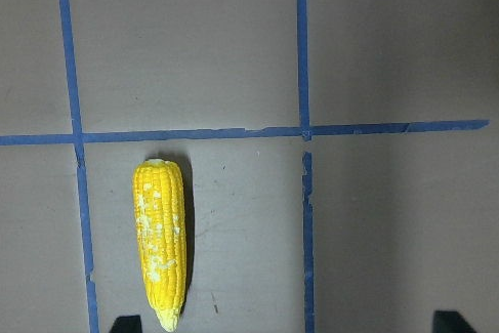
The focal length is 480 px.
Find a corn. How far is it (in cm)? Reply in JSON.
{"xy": [158, 198], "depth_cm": 45.3}
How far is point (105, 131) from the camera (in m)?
0.492
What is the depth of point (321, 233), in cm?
50.0
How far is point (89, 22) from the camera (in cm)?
47.5
